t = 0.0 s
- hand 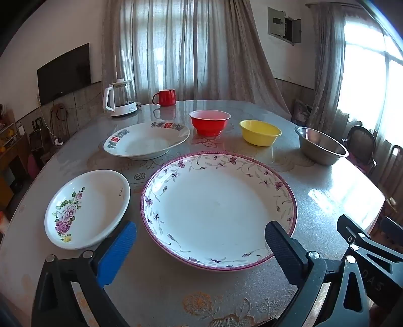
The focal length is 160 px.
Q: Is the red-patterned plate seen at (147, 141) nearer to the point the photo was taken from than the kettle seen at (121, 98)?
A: yes
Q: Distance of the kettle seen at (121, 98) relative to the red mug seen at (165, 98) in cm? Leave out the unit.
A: 22.7
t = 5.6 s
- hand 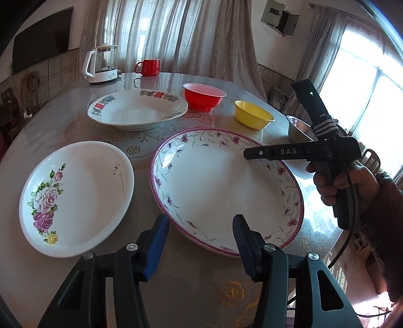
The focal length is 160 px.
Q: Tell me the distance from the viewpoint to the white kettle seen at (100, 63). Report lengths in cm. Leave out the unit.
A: 38.9
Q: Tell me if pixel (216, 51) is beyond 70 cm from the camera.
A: yes
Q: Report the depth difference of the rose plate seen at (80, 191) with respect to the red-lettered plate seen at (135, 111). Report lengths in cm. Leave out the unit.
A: -15.6
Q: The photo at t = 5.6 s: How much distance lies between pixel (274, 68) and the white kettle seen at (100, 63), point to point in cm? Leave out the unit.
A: 277.3
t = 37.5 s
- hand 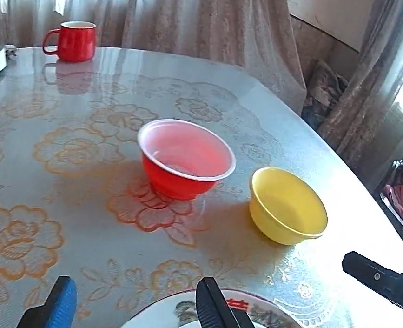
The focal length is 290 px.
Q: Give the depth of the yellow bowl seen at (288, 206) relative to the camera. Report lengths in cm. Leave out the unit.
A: 37.9
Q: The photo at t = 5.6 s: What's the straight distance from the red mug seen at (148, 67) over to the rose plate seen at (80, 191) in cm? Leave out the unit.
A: 67.3
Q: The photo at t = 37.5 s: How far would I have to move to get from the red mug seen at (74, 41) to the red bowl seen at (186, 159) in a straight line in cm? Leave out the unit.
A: 40.2
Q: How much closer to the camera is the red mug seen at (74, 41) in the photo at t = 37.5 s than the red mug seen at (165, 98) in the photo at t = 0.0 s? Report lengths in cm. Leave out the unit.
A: 15.2
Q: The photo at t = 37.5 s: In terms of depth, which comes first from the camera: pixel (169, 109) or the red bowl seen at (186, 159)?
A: red bowl seen at (186, 159)
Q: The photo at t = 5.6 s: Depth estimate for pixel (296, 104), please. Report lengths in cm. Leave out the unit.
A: 191.1
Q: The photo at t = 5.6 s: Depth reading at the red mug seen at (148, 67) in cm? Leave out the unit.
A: 55.6
